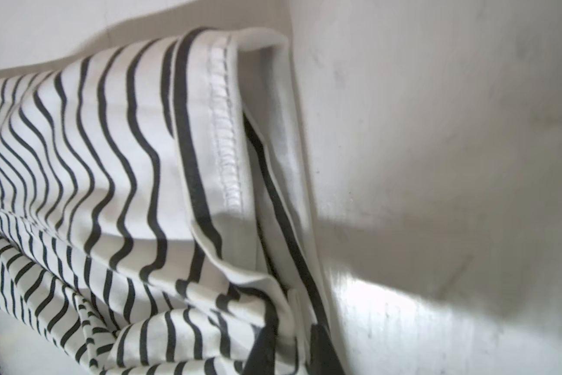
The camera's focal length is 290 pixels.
> How far apart sideways are the gripper tips and the black-striped cloth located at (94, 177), and in what direction? Report lengths in cm. A rough figure will do. Reply in plain English.
To be in line with the black-striped cloth, the fingertips should slide 9 cm to the left.
> Say the depth of the black-striped cloth. Report lengths in cm. A rough figure will do. Reply in plain English.
Measured from the camera, the black-striped cloth is 14 cm away.
